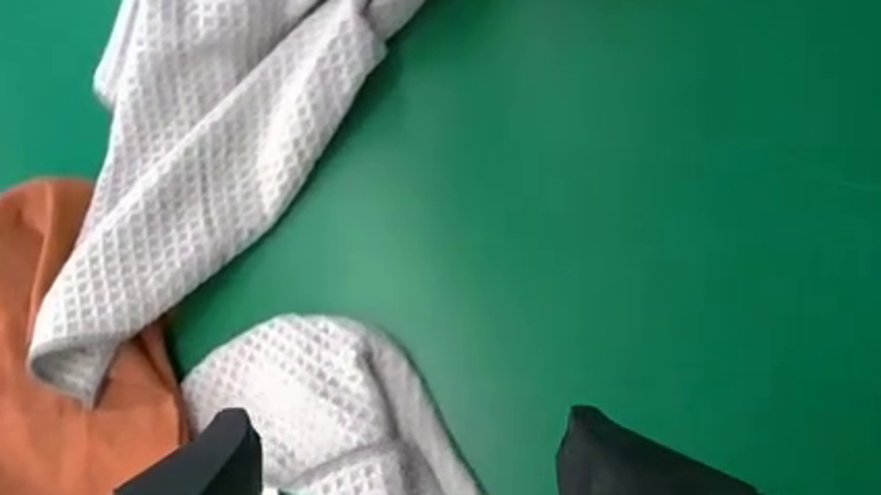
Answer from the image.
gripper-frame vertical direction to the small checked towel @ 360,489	down
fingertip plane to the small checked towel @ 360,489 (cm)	15.2
